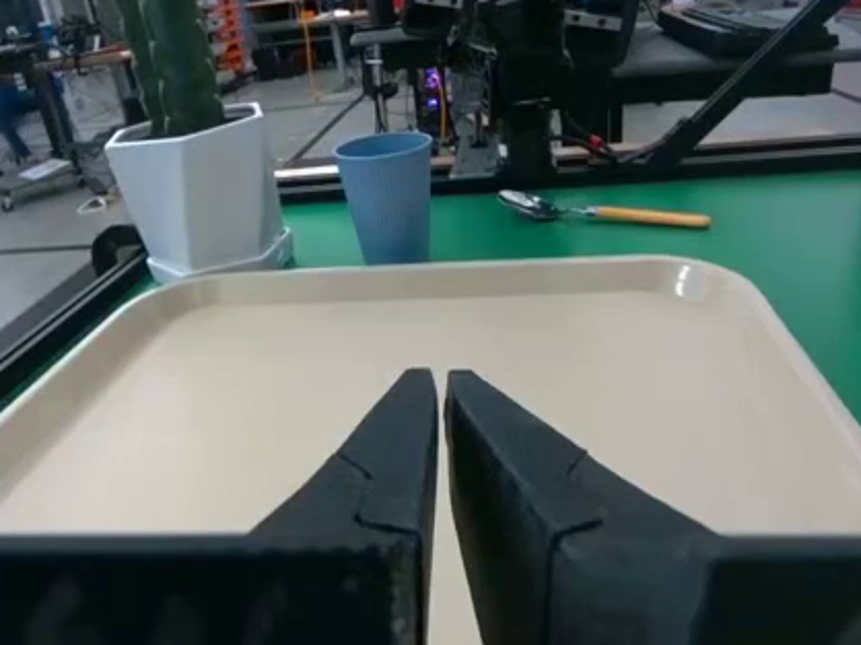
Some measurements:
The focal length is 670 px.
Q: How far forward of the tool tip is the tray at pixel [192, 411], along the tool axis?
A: Roughly 0.337 meters.
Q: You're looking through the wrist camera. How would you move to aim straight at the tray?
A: 0.150 meters left, then 0.205 meters down.
